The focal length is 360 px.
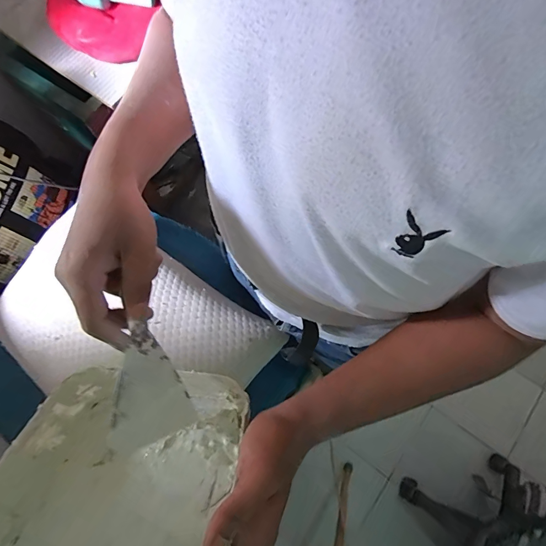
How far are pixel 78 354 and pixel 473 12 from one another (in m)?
0.640

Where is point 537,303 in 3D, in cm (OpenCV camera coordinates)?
(18.0, 2.1, 24.3)

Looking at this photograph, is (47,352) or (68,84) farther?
(68,84)

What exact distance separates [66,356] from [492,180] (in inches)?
25.13

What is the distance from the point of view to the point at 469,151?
144 mm

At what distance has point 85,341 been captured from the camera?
58.2 cm

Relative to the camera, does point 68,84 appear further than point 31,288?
Yes

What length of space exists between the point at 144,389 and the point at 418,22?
29.9 centimetres

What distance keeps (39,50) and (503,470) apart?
208.4cm

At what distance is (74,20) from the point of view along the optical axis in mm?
952

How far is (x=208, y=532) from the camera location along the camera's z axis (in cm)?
22.6

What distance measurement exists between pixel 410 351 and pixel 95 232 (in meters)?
0.283

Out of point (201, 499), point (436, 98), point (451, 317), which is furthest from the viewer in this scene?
point (451, 317)

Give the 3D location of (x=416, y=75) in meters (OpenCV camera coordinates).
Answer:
(0.056, -0.078, 0.140)

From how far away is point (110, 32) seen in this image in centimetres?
97.4

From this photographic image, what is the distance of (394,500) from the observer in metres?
1.272

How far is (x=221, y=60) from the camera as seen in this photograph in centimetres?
20.2

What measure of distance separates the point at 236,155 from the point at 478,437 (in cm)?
154.2

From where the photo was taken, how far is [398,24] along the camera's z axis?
0.136 metres

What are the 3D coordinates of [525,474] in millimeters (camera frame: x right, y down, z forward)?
(867, 690, 1227)

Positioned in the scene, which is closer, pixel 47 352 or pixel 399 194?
pixel 399 194

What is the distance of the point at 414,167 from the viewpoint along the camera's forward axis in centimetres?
15.8

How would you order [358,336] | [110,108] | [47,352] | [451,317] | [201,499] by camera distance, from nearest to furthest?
[201,499] < [451,317] < [358,336] < [47,352] < [110,108]
